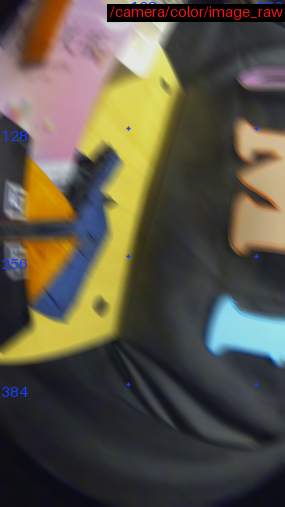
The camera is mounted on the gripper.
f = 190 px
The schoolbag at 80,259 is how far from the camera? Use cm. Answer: 40.6 centimeters
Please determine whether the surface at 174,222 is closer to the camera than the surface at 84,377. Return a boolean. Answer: true
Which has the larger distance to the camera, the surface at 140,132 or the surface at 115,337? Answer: the surface at 115,337
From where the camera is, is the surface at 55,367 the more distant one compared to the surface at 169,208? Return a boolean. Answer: true
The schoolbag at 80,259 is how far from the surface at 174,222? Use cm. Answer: 32.3 centimeters
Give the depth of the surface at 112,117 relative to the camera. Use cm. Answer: 38.5 centimeters
